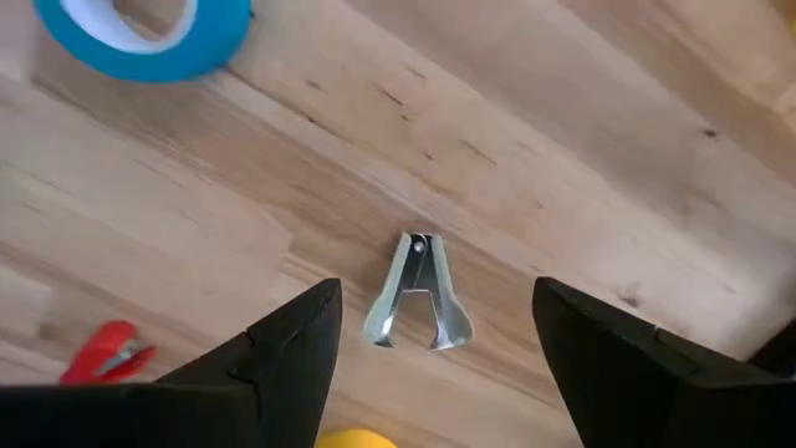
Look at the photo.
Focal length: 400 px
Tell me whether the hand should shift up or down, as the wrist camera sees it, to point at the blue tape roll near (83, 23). Up.
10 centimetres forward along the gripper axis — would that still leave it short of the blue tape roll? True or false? false
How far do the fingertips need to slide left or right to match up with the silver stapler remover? My estimate is 0.5 centimetres to the left.
